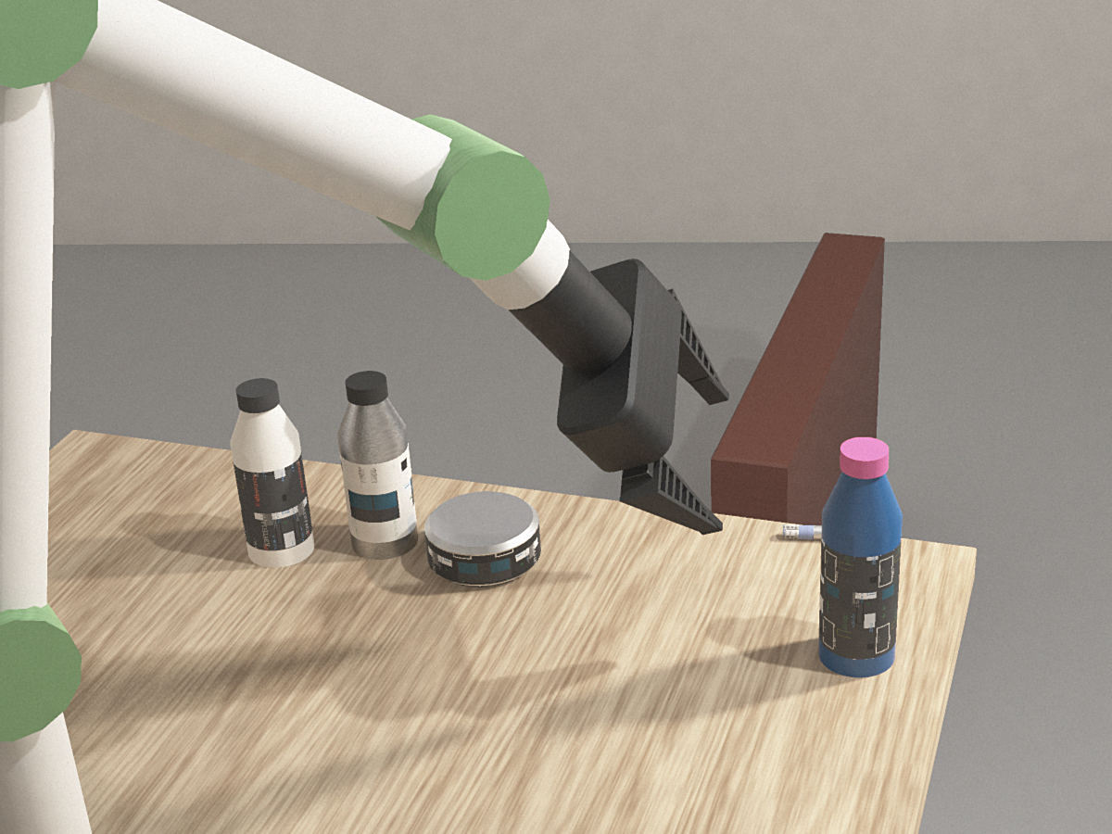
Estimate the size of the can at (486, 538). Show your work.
Actual size ≈ 8.4 cm
Endpoints: (425, 543), (540, 534)
Size in pixels = √((540 - 425)² + (543 - 534)²) = 115 px
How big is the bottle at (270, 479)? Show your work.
Actual size ≈ 14.5 cm
Endpoints: (255, 379), (284, 566)
Size in pixels = √((284 - 255)² + (566 - 379)²) = 189 px
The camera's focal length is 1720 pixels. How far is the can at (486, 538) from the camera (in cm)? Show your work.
Depth = focal length × actual size / size in pixels = 1720 × 8.4 / 115 = 125.6 cm
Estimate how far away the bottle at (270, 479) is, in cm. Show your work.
Depth = focal length × actual size / size in pixels = 1720 × 14.5 / 189 = 132.0 cm
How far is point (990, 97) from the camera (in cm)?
388.9
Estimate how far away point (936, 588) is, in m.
1.222
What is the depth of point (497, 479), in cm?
321.3
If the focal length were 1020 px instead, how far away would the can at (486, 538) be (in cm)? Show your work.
Depth = focal length × actual size / size in pixels = 1020 × 8.4 / 115 = 74.5 cm
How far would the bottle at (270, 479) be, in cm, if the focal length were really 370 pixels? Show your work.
Depth = focal length × actual size / size in pixels = 370 × 14.5 / 189 = 28.4 cm
